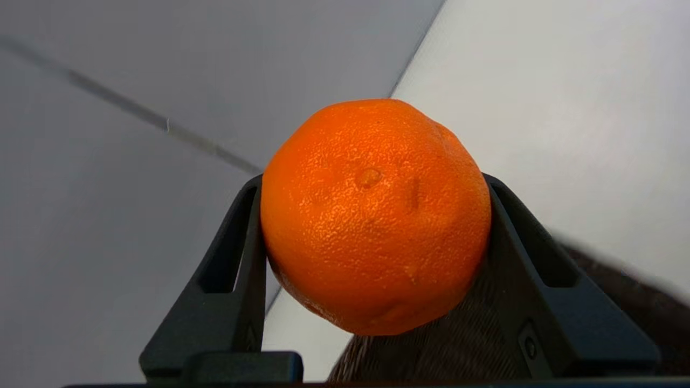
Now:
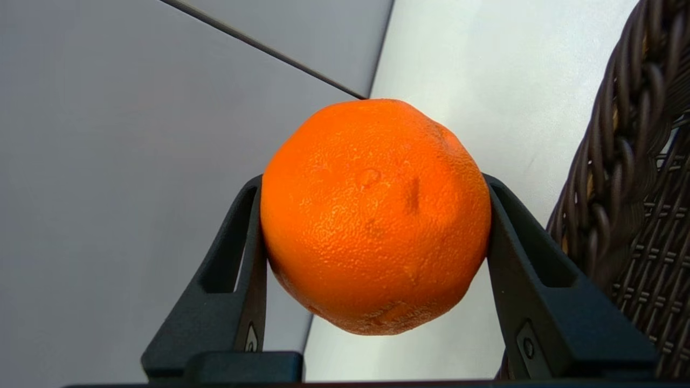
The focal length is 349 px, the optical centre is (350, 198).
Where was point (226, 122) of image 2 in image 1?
hidden
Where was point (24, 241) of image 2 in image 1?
[123, 262]
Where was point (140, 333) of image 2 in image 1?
[149, 324]
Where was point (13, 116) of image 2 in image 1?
[144, 206]
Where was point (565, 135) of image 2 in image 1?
hidden
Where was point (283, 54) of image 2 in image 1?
hidden
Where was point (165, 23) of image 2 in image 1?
[222, 169]
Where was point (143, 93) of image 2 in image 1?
[200, 200]
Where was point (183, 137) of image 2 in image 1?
[211, 222]
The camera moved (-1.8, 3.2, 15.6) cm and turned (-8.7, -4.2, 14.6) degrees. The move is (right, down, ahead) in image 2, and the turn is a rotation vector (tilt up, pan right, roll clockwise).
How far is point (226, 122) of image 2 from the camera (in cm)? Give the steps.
In image 1: hidden, so can't triangulate
Depth by eye ~ 18.8 cm
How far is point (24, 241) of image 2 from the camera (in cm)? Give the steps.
In image 1: (123, 262)
Lens distortion: small
With the camera's turn undone = (123, 262) rotated by (8.7, 4.2, -14.6) degrees = (178, 255)
Shift in x = 178 - 24 = 154 px
Pixels from centre = 178 - 350 = -172 px
Depth = (focal length * move right - pixels from centre * move ahead) / shift = (349 * (-1.8) - (-172) * 15.6) / 154 = (-628.2 - (-2683.2)) / 154 = 2055 / 154 = 13.3 cm
